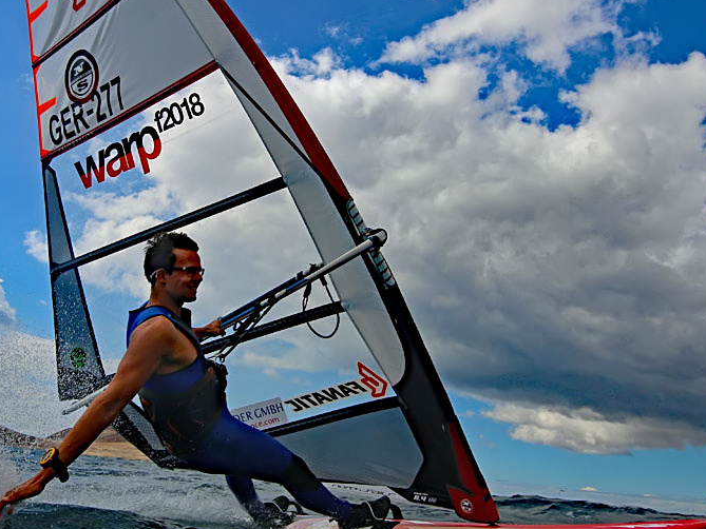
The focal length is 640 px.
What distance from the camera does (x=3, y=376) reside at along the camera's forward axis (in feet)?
12.4

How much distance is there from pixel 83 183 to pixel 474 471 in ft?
10.8

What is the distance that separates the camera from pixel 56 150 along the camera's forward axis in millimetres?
4771

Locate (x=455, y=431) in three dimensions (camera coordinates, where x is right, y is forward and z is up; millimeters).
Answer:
(579, 3983, -975)

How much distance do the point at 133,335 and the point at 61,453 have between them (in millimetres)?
539

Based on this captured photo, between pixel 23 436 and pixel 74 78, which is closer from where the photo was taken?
pixel 23 436

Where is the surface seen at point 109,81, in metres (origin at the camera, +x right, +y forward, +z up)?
(-1.79, 4.41, 1.34)

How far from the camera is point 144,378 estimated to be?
8.15 ft

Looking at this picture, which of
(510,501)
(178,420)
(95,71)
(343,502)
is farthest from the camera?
(510,501)

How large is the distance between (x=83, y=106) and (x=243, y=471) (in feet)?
9.63

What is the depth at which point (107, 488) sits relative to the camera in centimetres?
527

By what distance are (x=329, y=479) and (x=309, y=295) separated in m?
1.28

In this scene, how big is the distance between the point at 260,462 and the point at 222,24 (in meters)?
2.61

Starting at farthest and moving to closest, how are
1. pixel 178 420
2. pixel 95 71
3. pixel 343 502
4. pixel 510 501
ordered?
1. pixel 510 501
2. pixel 95 71
3. pixel 343 502
4. pixel 178 420

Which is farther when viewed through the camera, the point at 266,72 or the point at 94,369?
the point at 94,369

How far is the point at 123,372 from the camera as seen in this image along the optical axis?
7.98 ft

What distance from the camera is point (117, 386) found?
93.2 inches

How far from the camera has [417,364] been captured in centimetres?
393

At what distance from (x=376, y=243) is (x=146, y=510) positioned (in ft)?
7.23

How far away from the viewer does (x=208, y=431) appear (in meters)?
3.19

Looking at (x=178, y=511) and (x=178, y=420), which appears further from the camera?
(x=178, y=511)

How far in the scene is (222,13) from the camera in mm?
3866

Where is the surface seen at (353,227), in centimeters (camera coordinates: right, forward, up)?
(-1, 383, 23)
